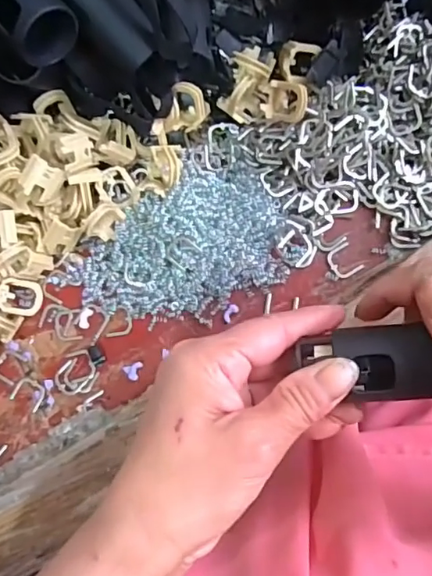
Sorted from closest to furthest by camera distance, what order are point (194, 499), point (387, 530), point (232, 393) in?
1. point (194, 499)
2. point (232, 393)
3. point (387, 530)

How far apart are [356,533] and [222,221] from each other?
0.603ft

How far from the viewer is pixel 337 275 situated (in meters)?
0.30

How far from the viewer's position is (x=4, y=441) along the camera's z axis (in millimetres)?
308

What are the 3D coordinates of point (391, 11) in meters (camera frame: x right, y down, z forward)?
(0.101, -0.159, 0.296)

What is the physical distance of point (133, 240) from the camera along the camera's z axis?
0.30 m

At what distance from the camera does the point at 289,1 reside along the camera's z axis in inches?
11.47

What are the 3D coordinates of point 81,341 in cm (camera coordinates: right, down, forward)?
(-8.1, 3.3, 31.1)

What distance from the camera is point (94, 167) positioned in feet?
0.99

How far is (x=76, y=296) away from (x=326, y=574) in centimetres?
20.9

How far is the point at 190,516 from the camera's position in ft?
0.55

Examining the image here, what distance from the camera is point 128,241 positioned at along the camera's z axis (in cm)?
30.3

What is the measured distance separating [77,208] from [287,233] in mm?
122

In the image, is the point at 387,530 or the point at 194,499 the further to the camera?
the point at 387,530

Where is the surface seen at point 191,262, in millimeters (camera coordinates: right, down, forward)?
(-14, -14, 295)

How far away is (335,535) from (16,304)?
22.7 cm

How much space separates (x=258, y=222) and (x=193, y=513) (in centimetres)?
17.4

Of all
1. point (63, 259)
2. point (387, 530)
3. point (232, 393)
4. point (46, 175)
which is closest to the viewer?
point (232, 393)

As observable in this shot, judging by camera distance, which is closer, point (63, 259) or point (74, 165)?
point (74, 165)

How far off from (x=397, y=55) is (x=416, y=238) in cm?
10.5

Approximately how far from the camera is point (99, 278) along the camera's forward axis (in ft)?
1.02

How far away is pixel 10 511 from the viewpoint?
28.6cm

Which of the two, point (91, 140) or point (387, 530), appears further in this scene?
point (91, 140)
